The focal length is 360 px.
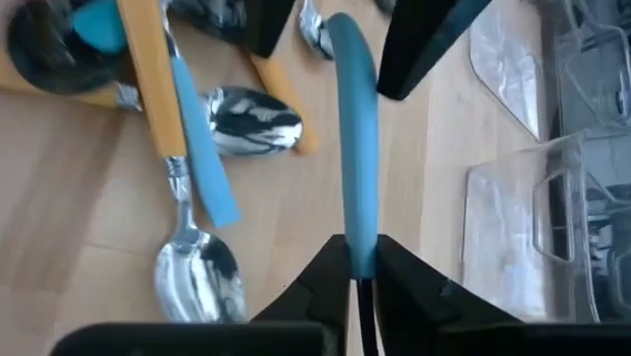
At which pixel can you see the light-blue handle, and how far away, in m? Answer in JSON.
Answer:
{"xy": [357, 225], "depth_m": 0.096}

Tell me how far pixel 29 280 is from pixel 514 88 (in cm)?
55.1

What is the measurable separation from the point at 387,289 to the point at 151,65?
0.15 metres

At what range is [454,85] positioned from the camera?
38.8 centimetres

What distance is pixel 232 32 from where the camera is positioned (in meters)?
0.20

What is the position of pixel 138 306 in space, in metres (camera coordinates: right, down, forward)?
(-0.080, 0.058, 0.163)

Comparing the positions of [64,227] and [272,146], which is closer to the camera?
[64,227]

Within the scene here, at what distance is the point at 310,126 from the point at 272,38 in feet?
0.50

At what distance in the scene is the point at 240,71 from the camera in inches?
8.62

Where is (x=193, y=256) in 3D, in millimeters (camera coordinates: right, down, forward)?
(-58, 37, 171)

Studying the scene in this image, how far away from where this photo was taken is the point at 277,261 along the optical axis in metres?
0.21

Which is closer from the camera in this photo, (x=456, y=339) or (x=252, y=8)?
(x=456, y=339)

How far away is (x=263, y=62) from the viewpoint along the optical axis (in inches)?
8.81

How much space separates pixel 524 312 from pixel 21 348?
0.46m

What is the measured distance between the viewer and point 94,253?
15.6cm

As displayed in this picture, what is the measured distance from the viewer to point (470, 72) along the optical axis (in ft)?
1.37

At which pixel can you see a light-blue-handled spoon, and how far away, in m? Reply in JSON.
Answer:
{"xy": [353, 129], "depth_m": 0.102}

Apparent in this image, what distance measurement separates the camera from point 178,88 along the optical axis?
178 millimetres

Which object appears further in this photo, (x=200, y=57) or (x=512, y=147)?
(x=512, y=147)
